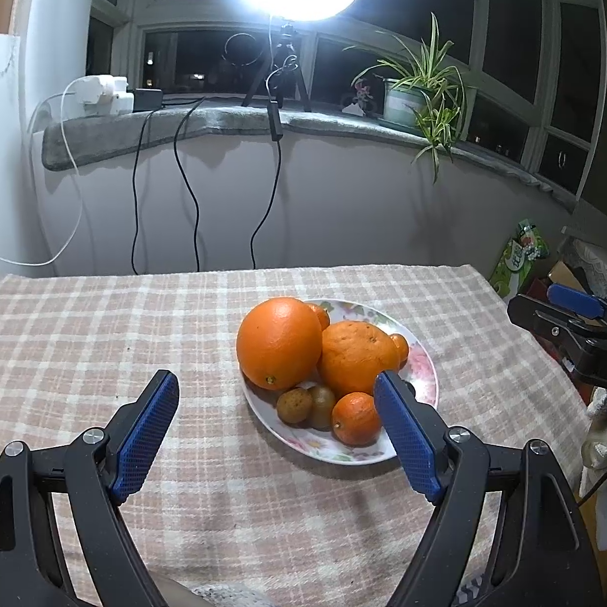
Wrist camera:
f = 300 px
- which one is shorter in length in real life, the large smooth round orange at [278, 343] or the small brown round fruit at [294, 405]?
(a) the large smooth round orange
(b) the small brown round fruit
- (b) the small brown round fruit
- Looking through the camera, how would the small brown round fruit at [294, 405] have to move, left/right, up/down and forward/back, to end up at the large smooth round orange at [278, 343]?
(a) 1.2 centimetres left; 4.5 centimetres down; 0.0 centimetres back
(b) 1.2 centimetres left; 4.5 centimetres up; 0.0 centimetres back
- (b) 1.2 centimetres left; 4.5 centimetres up; 0.0 centimetres back
